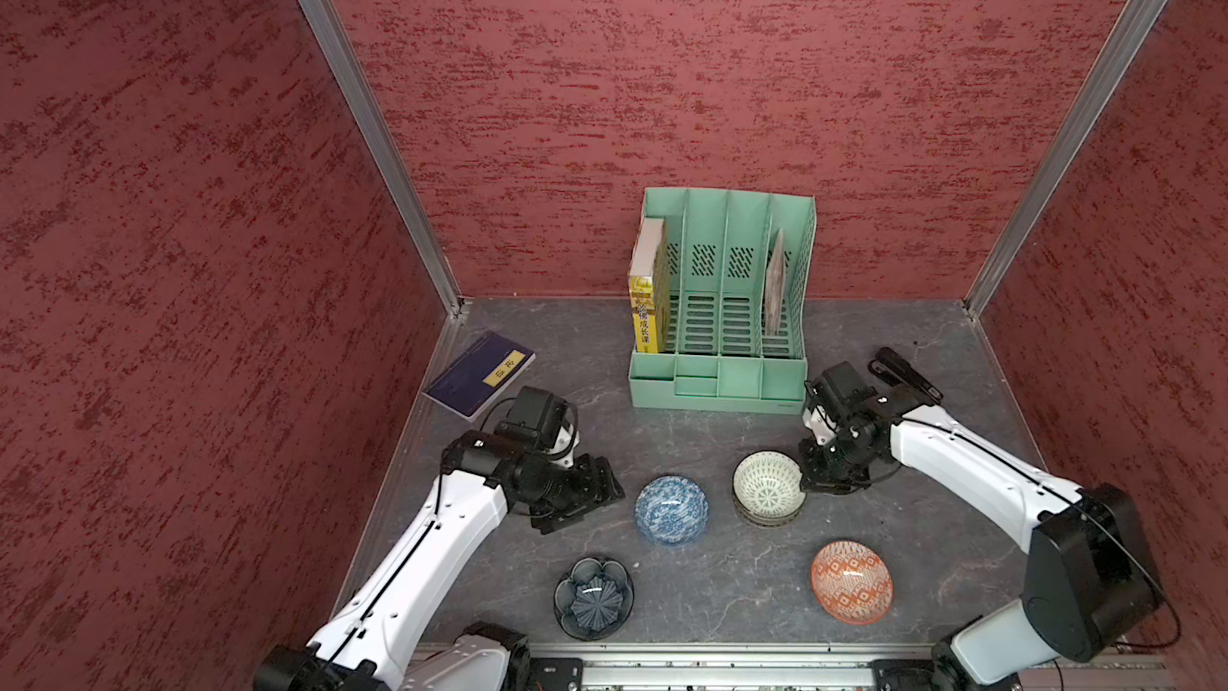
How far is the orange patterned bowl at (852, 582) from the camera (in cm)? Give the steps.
True size ≈ 11.2 cm
Edge pixels: (835, 616), (868, 548)
Size in the image = √((868 − 835)² + (616 − 548)²) = 76 px
Focal length ≈ 550 px
Distance from the camera = focal length × true size ÷ size in the image = 550 × 11.2 ÷ 76 = 81.1 cm
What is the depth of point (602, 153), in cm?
98.5
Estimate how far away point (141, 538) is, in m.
0.561
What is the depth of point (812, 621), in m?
0.815
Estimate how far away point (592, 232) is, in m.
1.133
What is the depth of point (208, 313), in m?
0.636
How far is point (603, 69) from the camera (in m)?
0.877
